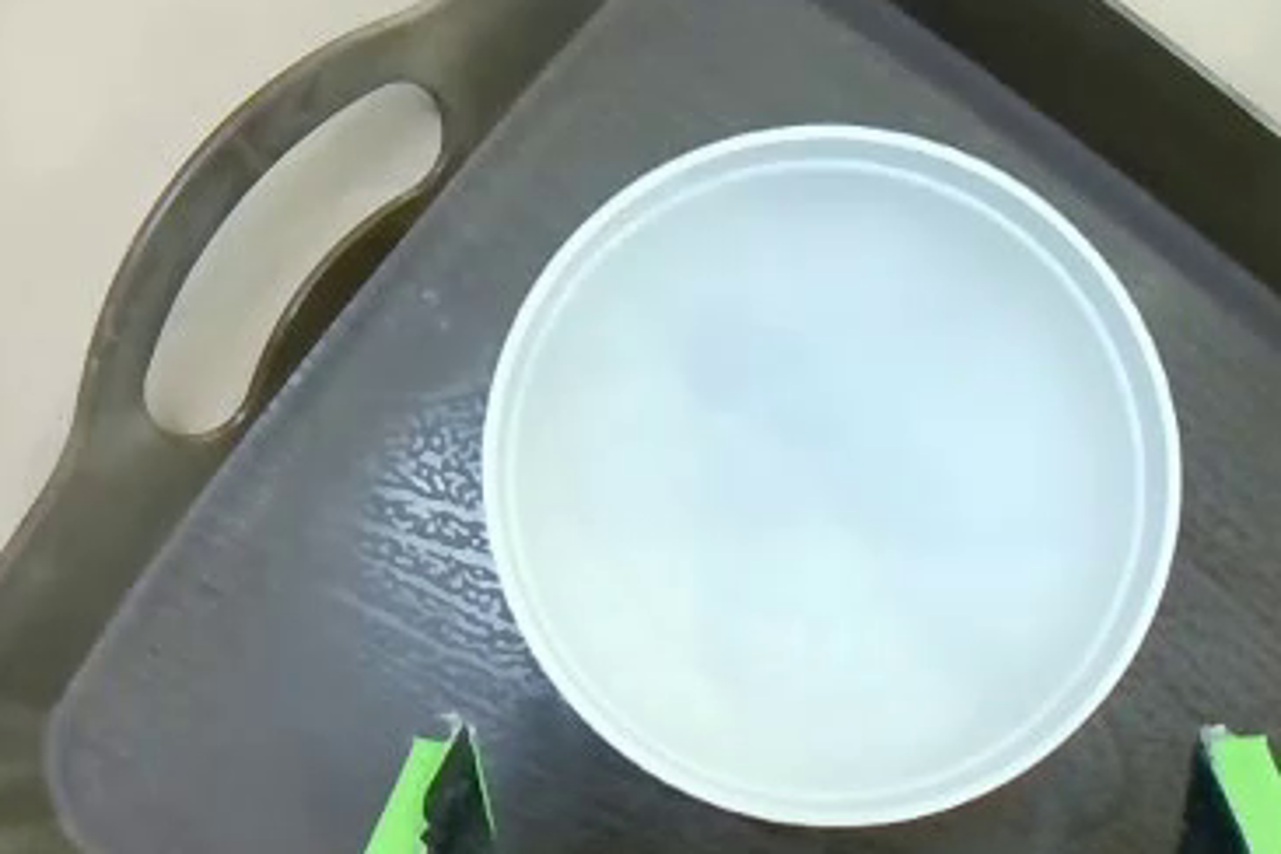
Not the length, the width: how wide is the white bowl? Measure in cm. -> Approximately 11.4cm.
